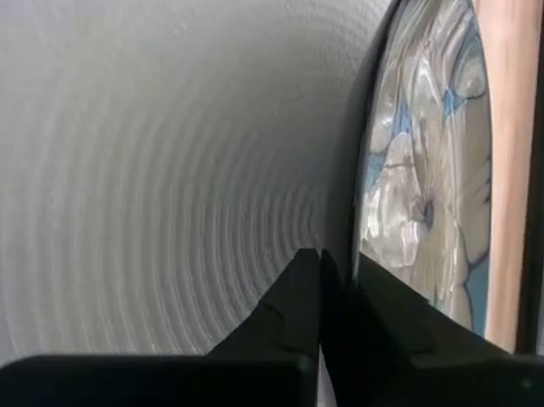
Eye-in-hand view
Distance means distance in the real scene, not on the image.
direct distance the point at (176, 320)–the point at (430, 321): 0.088m
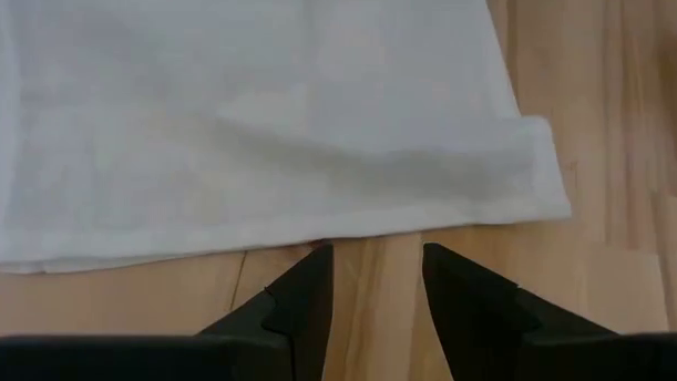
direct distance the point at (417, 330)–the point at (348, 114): 0.108m
